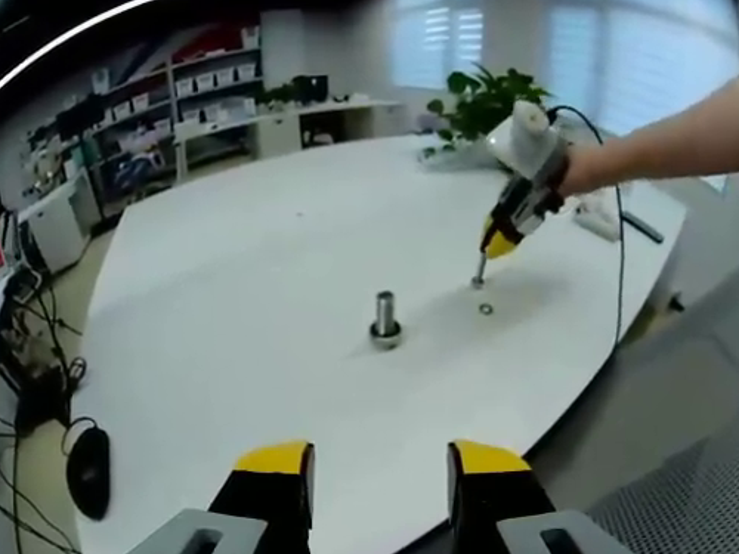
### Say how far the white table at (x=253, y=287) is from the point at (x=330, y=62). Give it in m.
5.499 m

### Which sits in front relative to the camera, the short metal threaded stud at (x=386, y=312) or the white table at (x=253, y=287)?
the short metal threaded stud

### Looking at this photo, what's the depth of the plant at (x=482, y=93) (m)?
0.824 m

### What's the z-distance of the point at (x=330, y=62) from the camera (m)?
4.463 m

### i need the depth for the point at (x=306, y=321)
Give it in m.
0.389 m

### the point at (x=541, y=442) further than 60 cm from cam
no

